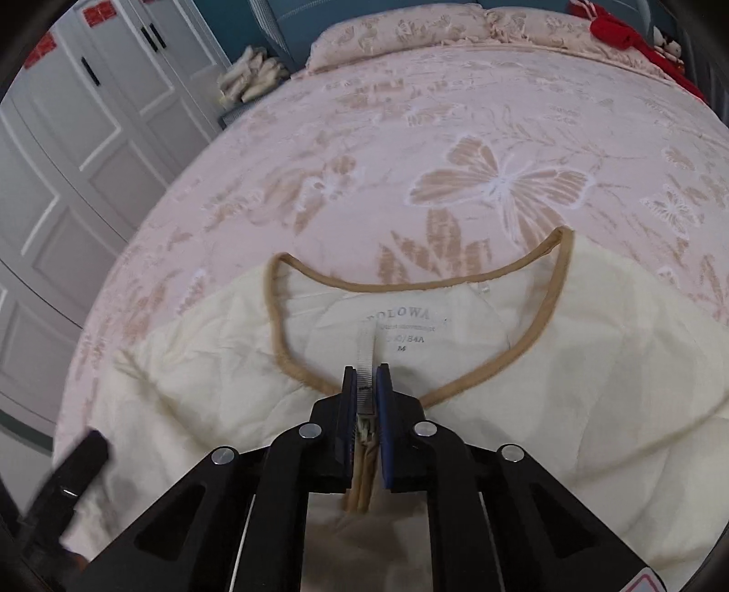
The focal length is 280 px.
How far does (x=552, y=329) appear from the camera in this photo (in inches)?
4.50

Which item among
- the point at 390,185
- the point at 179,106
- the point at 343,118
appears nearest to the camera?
the point at 390,185

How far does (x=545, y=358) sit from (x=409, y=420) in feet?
0.240

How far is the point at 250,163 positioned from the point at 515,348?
422 mm

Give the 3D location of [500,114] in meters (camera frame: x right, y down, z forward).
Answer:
(0.155, -0.222, 0.243)

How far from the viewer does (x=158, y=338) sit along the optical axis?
0.204 m

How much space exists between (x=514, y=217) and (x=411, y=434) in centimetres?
15.6

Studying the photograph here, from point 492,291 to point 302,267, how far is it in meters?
0.125

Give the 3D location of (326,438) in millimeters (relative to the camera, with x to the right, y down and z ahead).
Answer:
(-12, 39, 77)

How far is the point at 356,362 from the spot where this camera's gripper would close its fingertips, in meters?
0.014

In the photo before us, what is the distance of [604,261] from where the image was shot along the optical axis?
0.112 meters

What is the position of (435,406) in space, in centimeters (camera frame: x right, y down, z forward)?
(3.0, 4.4, 11.6)

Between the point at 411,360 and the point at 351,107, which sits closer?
the point at 411,360

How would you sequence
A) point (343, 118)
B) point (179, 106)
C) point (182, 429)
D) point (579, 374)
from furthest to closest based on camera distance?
point (179, 106)
point (343, 118)
point (182, 429)
point (579, 374)

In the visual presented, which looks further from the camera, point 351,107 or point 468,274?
point 351,107

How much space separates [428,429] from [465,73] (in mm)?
562

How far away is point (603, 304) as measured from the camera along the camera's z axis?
106mm

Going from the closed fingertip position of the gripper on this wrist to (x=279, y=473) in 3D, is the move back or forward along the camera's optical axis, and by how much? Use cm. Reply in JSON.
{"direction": "back", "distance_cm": 7.1}

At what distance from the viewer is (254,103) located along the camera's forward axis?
1074mm

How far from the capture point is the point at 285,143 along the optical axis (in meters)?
0.363

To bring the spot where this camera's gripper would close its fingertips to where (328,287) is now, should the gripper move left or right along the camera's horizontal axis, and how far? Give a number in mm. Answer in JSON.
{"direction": "left", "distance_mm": 25}

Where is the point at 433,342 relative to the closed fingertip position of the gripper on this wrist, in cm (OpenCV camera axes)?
(3.2, -1.9, 0.4)

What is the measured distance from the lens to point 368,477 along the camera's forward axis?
0.343 feet

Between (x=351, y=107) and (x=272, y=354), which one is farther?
(x=351, y=107)

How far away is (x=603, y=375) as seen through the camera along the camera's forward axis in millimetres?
94

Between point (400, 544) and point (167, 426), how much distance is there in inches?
5.75

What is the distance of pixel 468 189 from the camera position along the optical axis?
0.622 ft
